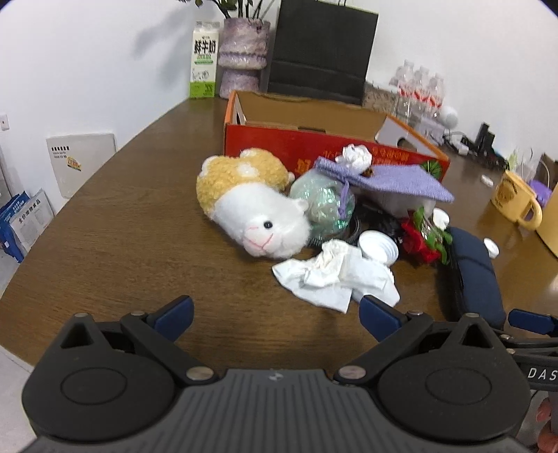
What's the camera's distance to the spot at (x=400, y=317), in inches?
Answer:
3.9 inches
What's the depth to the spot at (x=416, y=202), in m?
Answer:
0.241 meters
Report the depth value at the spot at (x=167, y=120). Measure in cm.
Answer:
47.8 centimeters
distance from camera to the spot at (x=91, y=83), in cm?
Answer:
65.7 centimeters
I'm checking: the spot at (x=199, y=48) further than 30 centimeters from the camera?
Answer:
yes
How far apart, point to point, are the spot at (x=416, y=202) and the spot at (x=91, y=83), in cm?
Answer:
106.5 centimeters
